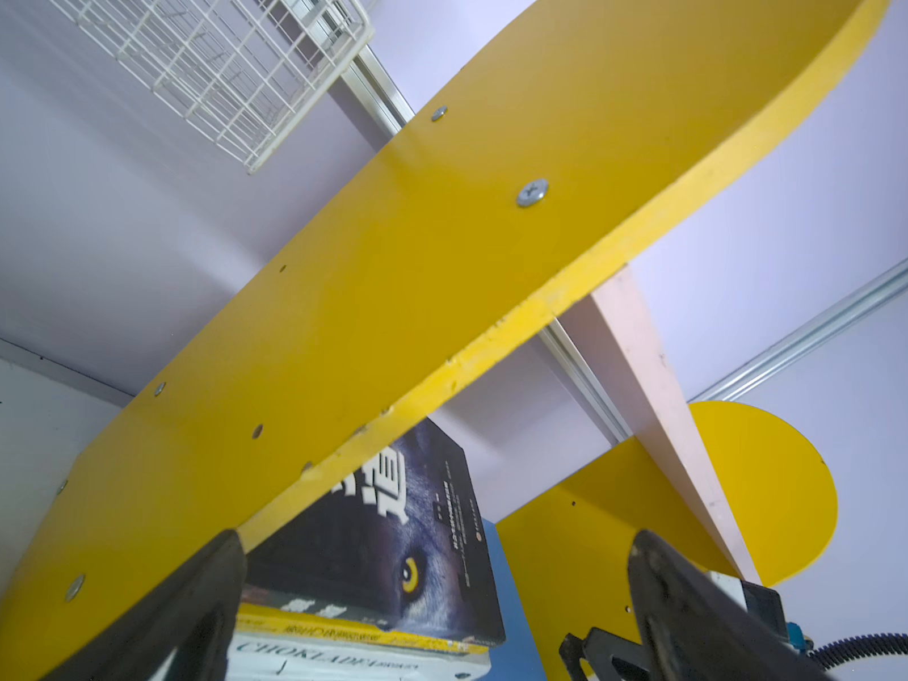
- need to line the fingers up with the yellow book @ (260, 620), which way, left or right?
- From what I can see, left.
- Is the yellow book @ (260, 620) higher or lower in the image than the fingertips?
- The yellow book @ (260, 620) is lower in the image.
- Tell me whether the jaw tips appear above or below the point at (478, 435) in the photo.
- In the photo, the jaw tips are below the point at (478, 435).
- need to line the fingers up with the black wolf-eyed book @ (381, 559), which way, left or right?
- From what I can see, left.
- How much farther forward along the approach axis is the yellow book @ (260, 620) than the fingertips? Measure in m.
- Estimated 0.028 m.
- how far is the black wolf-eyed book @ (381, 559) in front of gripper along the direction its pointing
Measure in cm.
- About 6.7 cm, forward only.
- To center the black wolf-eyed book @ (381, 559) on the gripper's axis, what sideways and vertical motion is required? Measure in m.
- Move the gripper 0.032 m left and 0.100 m down.
